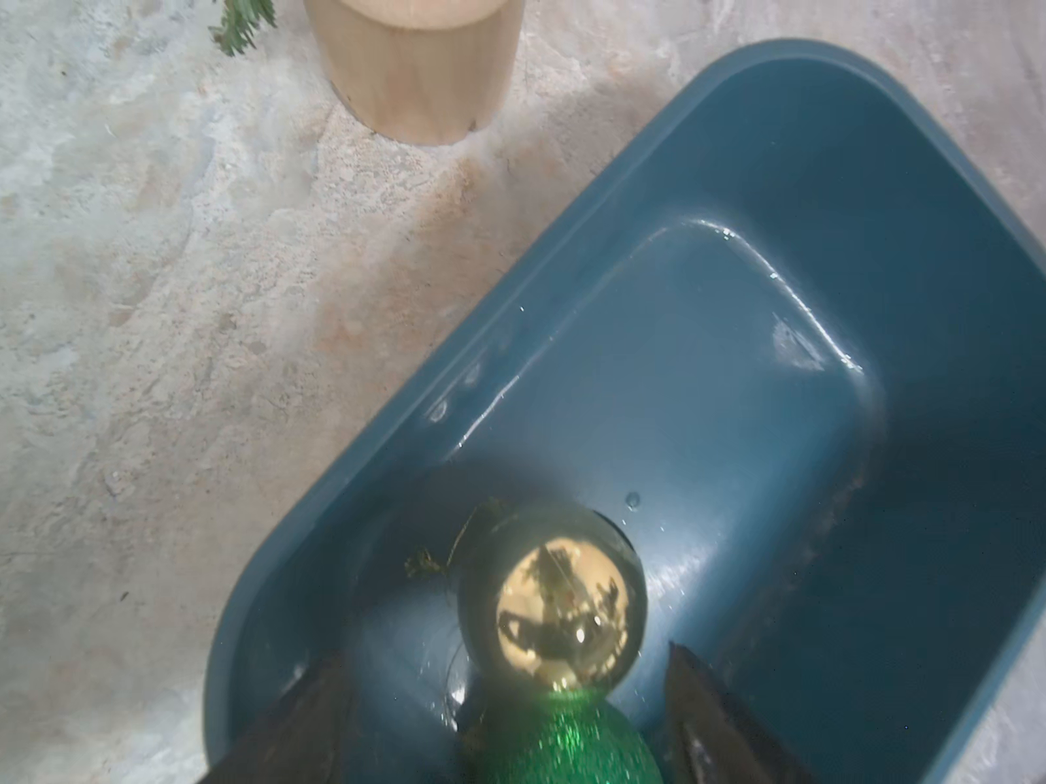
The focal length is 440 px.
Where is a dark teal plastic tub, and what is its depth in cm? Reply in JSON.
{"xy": [922, 204], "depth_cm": 14.4}
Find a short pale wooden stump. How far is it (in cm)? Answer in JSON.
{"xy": [418, 68], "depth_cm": 13.4}
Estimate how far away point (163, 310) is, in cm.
15.2
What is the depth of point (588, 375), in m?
0.169
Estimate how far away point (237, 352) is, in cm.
15.5
